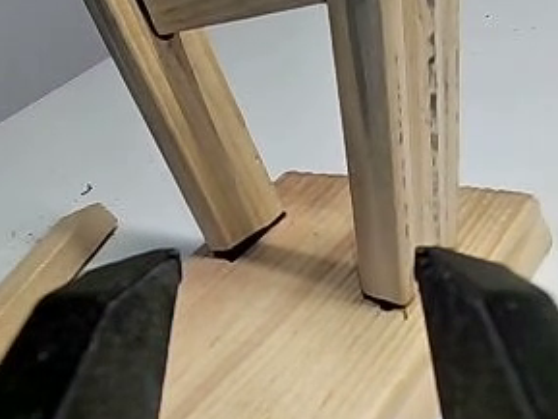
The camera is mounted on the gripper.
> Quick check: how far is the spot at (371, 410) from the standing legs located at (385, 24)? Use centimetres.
10.1 centimetres
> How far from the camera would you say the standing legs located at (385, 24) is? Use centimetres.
14.1 centimetres
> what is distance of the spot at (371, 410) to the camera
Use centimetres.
15.8 centimetres
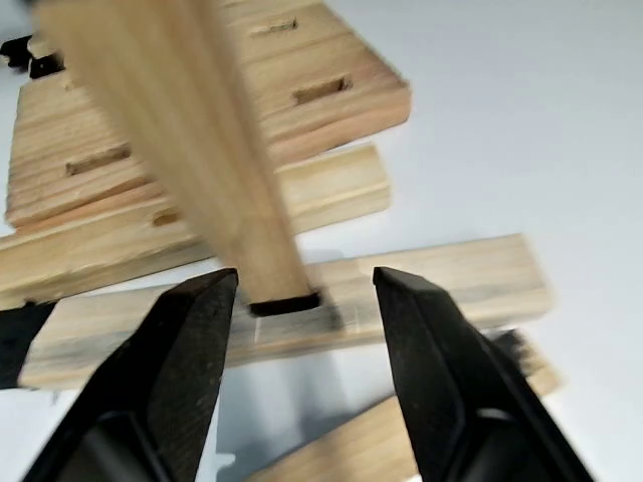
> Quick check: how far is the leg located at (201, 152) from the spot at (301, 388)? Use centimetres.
9.6 centimetres
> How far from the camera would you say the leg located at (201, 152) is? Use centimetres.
7.0 centimetres
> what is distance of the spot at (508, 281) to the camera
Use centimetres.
13.0 centimetres
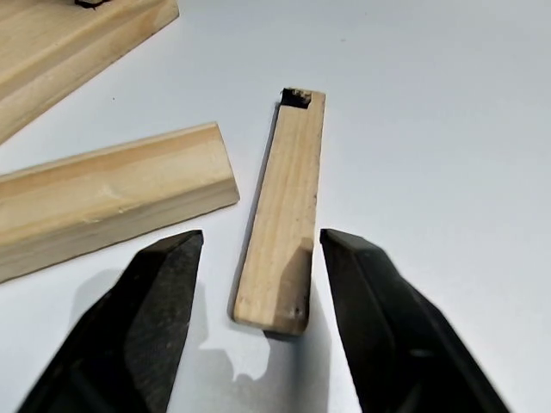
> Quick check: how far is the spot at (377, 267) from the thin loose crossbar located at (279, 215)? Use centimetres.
5.6 centimetres
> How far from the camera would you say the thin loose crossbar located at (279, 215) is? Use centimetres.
11.7 centimetres
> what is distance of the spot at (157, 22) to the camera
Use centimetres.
19.1 centimetres
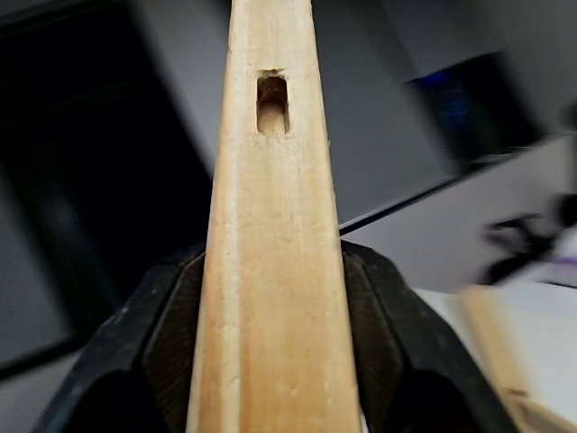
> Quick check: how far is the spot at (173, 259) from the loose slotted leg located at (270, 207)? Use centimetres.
3.0 centimetres
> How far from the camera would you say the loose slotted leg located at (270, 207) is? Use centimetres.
7.8 centimetres
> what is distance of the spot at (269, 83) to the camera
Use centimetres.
9.3 centimetres
